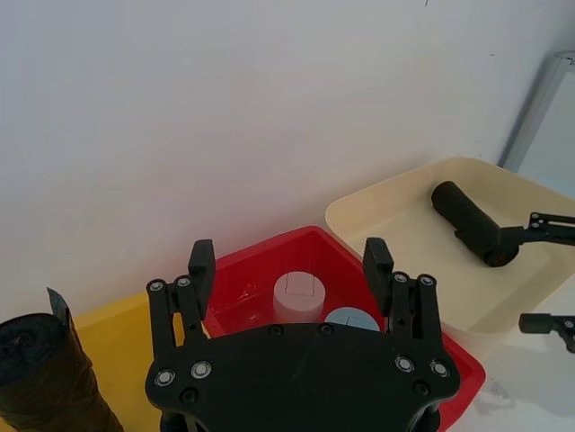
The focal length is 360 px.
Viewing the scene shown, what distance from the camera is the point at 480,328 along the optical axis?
414 millimetres

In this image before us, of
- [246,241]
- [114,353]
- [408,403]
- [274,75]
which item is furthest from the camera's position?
[246,241]

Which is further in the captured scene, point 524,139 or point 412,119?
point 524,139

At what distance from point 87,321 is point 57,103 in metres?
0.190

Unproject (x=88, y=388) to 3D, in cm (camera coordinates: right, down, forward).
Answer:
(-12.5, 10.5, 21.9)

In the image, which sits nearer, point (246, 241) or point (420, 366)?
point (420, 366)

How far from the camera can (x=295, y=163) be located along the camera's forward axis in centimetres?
46.3

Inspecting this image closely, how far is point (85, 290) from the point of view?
0.383 m

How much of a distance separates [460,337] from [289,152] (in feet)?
0.912

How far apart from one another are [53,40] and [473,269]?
0.538 metres

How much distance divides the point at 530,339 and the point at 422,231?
207 millimetres

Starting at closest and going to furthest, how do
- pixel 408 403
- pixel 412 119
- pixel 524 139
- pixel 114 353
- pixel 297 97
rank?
pixel 408 403
pixel 114 353
pixel 297 97
pixel 412 119
pixel 524 139

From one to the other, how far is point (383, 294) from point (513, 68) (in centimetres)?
69.3

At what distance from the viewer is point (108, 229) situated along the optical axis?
0.362m

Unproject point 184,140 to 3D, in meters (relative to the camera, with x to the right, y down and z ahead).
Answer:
(-0.105, -0.081, 0.361)

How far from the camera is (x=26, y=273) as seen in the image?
338mm

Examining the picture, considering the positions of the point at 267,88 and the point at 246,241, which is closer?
the point at 267,88

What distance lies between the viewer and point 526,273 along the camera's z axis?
49.7 centimetres

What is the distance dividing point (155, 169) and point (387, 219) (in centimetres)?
36.3

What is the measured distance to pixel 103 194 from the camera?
0.341 meters

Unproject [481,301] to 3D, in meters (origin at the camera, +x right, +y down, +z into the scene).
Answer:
(0.248, 0.104, 0.451)

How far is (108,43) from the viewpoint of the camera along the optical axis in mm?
281

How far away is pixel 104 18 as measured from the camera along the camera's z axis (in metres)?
0.272
